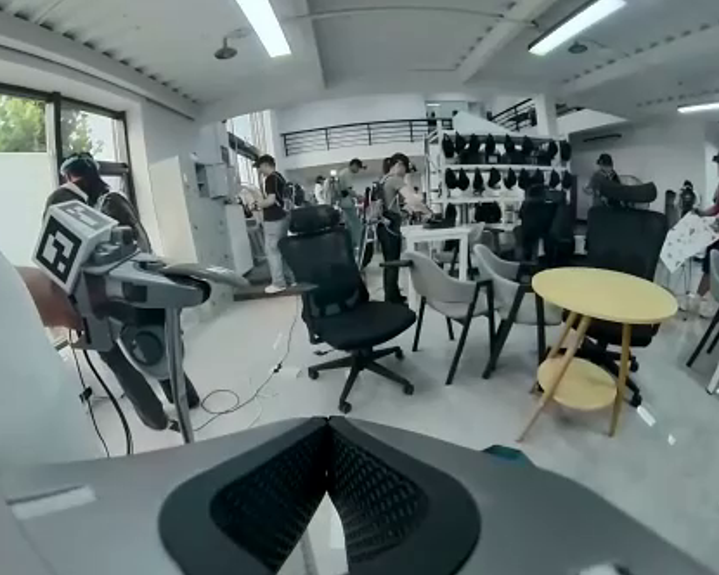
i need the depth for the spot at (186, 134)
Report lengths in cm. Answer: I'd estimate 283.9 cm.
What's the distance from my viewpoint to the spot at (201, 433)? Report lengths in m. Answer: Roughly 1.153 m from the viewpoint.
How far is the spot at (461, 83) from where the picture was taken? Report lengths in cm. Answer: It's 303.3 cm away.
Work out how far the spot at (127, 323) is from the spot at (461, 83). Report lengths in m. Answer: They're about 4.347 m apart.
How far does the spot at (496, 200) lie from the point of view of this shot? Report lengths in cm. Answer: It's about 301.7 cm away.
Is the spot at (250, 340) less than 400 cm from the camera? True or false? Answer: True
